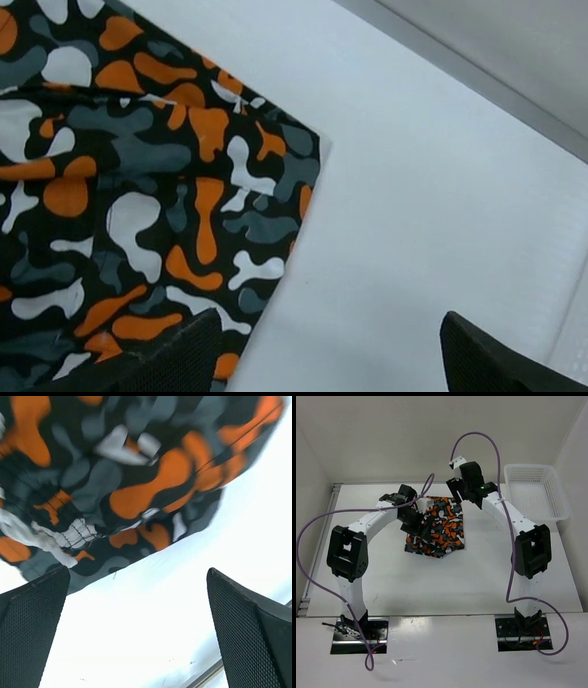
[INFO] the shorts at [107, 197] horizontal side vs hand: Left
